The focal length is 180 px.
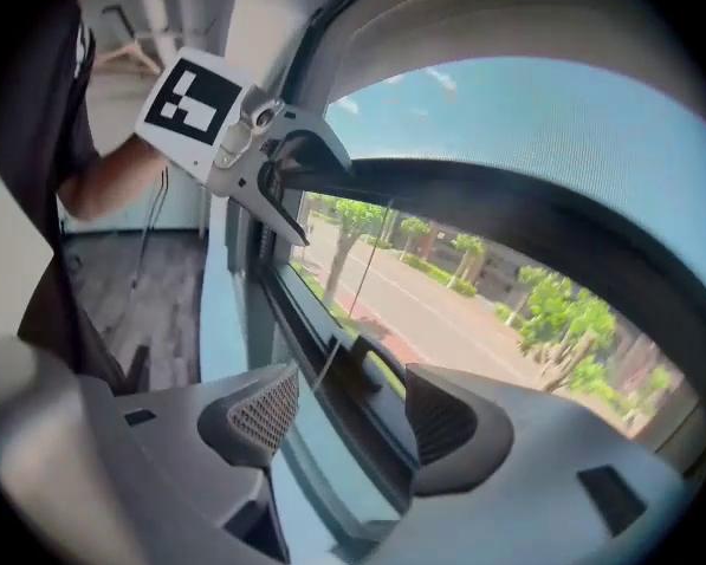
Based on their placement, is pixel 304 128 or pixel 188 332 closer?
pixel 304 128

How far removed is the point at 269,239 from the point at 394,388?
43.8 cm

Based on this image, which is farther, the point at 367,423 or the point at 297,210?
the point at 297,210

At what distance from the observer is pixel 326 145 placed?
14.2cm

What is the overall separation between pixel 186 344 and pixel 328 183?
1.451 m

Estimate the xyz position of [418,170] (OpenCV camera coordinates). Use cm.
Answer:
(4.9, -8.3, 11.6)

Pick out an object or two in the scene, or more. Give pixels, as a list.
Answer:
- window handle [357,361]

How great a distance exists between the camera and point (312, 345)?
0.941 ft

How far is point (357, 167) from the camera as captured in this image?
161mm

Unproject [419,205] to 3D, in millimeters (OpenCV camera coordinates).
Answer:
(51, -58, 125)

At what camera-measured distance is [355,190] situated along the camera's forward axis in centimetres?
18.0

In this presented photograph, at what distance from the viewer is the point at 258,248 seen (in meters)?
0.454

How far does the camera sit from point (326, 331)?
1.007 ft

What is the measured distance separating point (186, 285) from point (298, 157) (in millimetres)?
2035

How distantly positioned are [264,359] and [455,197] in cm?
84.8

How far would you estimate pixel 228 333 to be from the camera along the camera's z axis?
1125 millimetres

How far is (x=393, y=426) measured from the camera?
18.8 cm

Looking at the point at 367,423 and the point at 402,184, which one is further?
the point at 367,423
